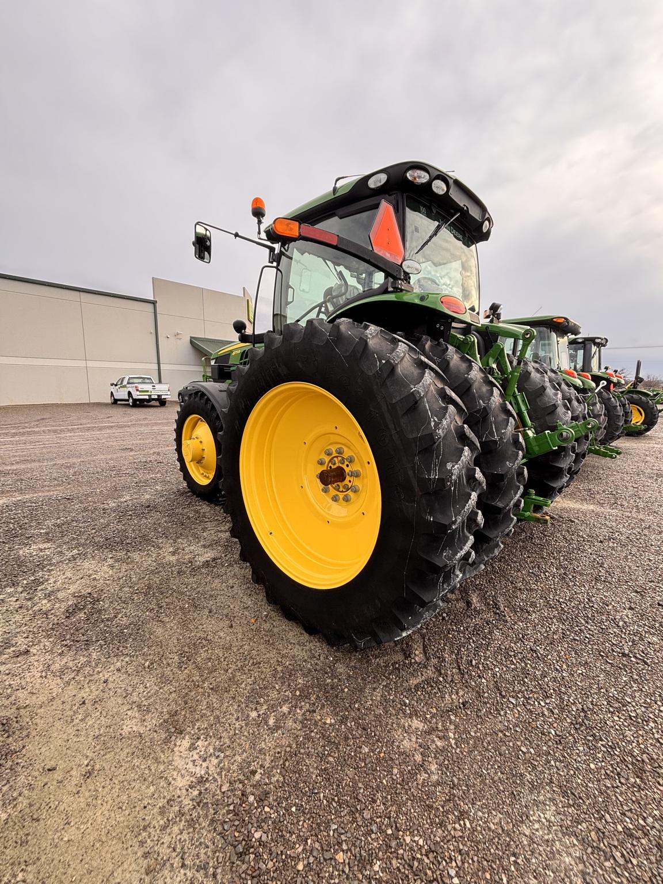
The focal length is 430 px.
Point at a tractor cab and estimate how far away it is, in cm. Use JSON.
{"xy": [377, 242], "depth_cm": 315.8}
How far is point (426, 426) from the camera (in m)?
2.114
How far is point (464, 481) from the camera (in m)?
2.135
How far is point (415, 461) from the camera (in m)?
2.120
